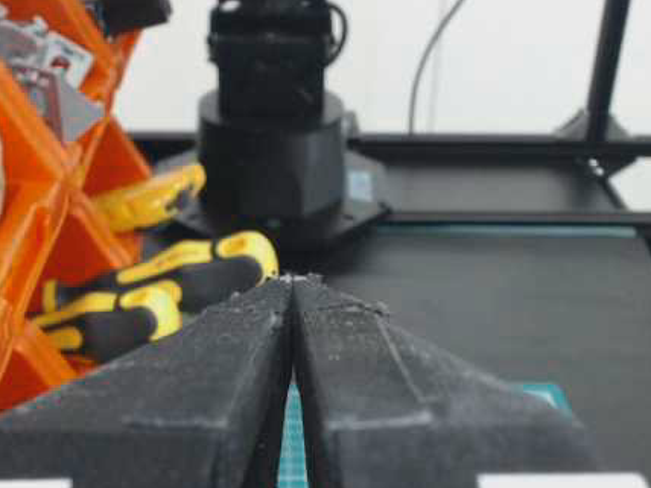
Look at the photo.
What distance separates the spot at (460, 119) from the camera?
I'd say 1.587m.
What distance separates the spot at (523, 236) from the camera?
I'd say 0.800m.
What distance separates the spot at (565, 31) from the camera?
I'd say 1.550m.
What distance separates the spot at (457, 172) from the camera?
I'd say 0.917m.
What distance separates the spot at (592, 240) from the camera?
I'd say 0.797m.
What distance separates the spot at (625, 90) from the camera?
I'd say 1.610m.
